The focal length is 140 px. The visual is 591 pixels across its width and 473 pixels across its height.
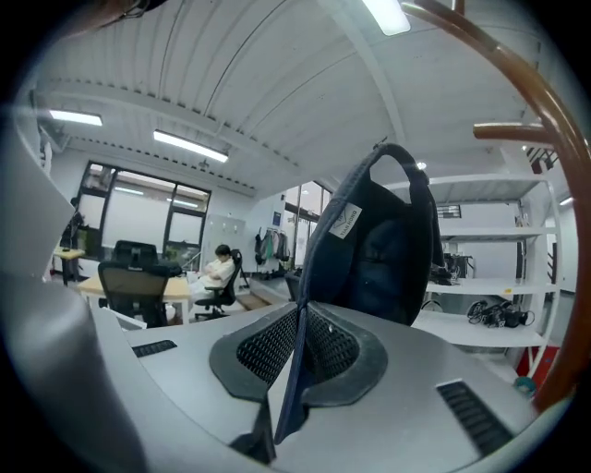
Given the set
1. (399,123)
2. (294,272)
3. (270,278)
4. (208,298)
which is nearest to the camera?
(399,123)

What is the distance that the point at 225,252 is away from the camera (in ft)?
5.987

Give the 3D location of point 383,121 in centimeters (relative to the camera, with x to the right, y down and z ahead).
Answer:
(98.9, -138.9, 127.9)

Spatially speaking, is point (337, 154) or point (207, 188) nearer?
point (337, 154)

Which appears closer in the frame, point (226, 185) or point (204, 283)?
point (204, 283)

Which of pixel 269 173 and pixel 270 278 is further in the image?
pixel 270 278

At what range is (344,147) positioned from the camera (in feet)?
6.247

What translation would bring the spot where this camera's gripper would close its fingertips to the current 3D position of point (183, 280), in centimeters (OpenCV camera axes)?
(-129.2, 44.0, 110.7)

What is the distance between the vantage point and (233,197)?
3.536 meters

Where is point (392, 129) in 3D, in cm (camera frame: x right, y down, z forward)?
(116.6, -136.3, 136.0)

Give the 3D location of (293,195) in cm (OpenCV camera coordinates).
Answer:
(-35.4, -152.3, 521.3)

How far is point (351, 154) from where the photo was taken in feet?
6.592

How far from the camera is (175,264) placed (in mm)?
1346

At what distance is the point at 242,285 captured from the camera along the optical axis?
3.487 metres

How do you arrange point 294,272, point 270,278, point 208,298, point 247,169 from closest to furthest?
point 208,298 → point 247,169 → point 270,278 → point 294,272

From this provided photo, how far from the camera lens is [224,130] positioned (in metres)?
1.557

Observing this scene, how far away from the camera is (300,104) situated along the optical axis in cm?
125.2

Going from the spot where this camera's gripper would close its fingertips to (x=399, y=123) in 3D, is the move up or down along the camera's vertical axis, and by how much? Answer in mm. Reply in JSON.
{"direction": "up", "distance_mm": 1269}

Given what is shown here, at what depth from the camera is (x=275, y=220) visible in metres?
4.488

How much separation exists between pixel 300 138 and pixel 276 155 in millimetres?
577

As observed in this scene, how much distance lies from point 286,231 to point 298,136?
3.579 meters

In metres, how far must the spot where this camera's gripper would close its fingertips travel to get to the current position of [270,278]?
4.248

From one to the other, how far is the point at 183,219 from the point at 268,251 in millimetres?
2398

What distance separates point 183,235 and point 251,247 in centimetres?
184.3

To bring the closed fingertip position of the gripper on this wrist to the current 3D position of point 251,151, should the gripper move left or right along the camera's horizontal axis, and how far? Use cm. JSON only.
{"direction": "left", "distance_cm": 78.6}

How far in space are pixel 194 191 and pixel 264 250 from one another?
2.461m

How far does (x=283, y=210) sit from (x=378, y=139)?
3608mm
